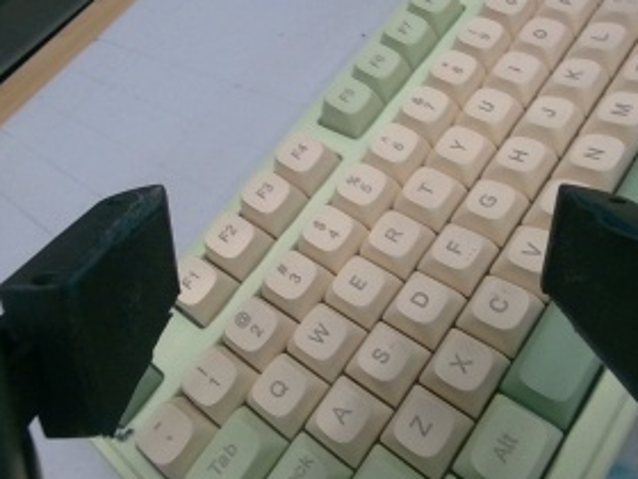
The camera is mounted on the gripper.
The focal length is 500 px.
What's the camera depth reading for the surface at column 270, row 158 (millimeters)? 179 millimetres.
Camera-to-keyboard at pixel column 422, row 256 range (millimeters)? 150 millimetres.
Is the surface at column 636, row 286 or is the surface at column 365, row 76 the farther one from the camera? The surface at column 365, row 76.
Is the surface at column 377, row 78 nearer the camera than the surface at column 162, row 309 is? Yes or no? No.
